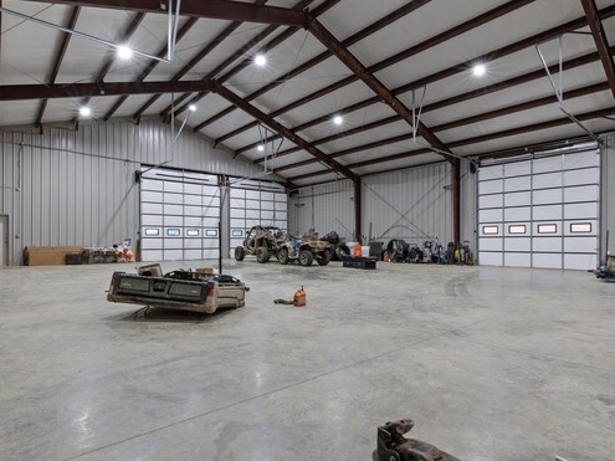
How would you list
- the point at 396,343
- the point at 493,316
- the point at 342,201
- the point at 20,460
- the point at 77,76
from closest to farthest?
the point at 20,460
the point at 396,343
the point at 493,316
the point at 77,76
the point at 342,201

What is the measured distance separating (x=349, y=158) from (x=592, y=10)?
11057 mm

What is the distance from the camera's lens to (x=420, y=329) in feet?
12.7

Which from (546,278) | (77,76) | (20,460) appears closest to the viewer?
(20,460)

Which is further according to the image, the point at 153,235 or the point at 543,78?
the point at 153,235

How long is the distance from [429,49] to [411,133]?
451 cm

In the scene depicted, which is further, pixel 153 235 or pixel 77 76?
pixel 153 235

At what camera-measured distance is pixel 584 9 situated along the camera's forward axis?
7.36 meters

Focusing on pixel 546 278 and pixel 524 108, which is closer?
pixel 546 278

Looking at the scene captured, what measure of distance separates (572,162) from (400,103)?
6316 millimetres

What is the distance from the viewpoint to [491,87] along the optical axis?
35.4 ft

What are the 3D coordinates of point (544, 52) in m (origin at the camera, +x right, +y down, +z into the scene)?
(6.29, -4.69, 9.06)

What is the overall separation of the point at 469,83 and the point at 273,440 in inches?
470

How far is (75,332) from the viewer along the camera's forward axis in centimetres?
401

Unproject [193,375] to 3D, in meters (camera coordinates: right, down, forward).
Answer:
(-0.84, 1.09, 2.68)

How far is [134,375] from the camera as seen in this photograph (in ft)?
8.89

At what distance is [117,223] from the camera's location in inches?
657

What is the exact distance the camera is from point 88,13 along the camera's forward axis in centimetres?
824

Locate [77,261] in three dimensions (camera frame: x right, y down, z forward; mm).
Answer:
(-9294, 1286, 15058)

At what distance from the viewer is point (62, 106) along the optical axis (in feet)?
45.2

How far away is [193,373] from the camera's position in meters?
2.73

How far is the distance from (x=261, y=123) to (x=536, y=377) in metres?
15.2

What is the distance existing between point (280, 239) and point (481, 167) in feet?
29.1
